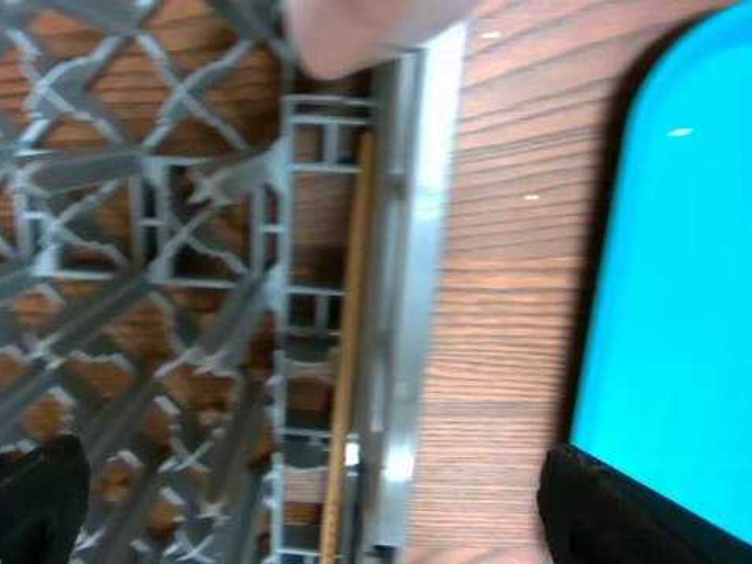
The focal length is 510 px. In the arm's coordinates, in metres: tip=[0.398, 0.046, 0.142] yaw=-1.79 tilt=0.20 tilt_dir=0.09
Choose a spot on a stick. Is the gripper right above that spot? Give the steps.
Stick: pixel (353, 298)
Where the gripper would land: (333, 279)
Gap right in the image ≈ 0.009 m
Gap up in the image ≈ -0.004 m
Image right, in the arm's axes = (cos(yaw), sin(yaw)) = (cos(-1.79), sin(-1.79)) = (-0.217, -0.976)
Image up, in the arm's axes = (-sin(yaw), cos(yaw)) = (0.976, -0.217)
Move = gap right · image right + gap up · image up = 0.009 · (-0.217, -0.976) + (-0.004) · (0.976, -0.217) = (-0.006, -0.008) m
Goal = tip + move = (0.398, 0.046) + (-0.006, -0.008) = (0.392, 0.038) m
Distance to move = √((-0.006)² + (-0.008)²) = 0.010 m
Lined up (within 0.02 m)? 0.010 < 0.02, so yes
